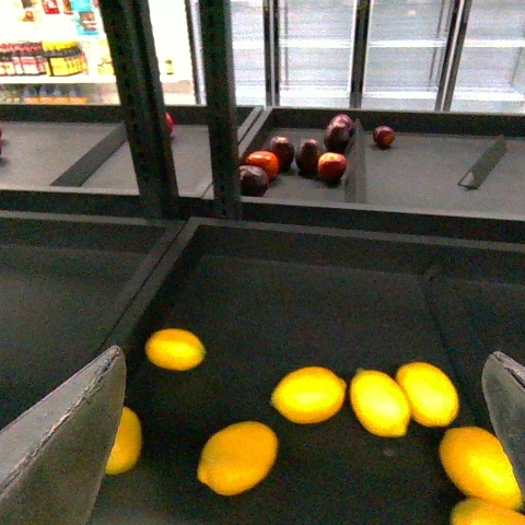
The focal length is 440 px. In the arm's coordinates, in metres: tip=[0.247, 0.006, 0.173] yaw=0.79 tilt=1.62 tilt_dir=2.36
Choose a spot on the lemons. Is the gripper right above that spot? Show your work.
Lemons: pixel (308, 395)
Where the gripper would land: below the picture
Offset right in the picture ~ 0.030 m
Offset up in the picture ~ 0.311 m
Picture right, in the arm's axes = (cos(yaw), sin(yaw)) = (cos(0.79), sin(0.79)) = (0.704, 0.710)
Picture up, in the arm's axes = (-sin(yaw), cos(yaw)) = (-0.710, 0.704)
Move = offset right * picture right + offset up * picture up = 0.030 * (0.704, 0.710) + 0.311 * (-0.710, 0.704) = (-0.200, 0.240) m
Target = tip + move = (0.247, 0.006) + (-0.200, 0.240) = (0.047, 0.246) m
Distance to move = sqrt((-0.200)**2 + 0.240**2) = 0.312 m
Lined up (within 0.02 m)? 0.312 >= 0.02, so no
